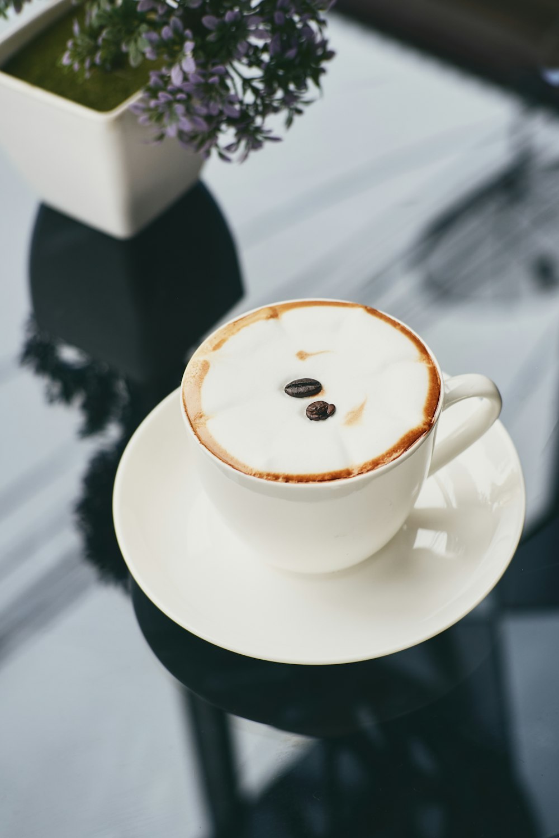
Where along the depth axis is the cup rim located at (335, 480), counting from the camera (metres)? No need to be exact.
0.45 metres.
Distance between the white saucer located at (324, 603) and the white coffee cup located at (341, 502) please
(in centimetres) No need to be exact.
6 centimetres.
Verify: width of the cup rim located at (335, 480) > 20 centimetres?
No.
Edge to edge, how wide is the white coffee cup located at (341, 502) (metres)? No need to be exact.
0.09 metres.
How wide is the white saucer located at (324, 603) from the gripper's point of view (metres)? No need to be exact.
0.15 metres.
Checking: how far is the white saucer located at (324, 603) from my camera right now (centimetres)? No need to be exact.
50 centimetres.
